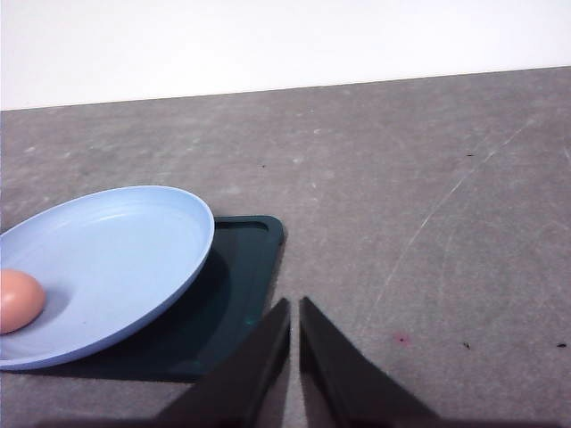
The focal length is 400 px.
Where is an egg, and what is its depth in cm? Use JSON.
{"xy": [22, 296], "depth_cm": 26.7}
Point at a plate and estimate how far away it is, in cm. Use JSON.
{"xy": [113, 256], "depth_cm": 33.6}
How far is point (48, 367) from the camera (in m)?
0.257
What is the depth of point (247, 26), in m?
0.649
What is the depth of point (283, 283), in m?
0.303
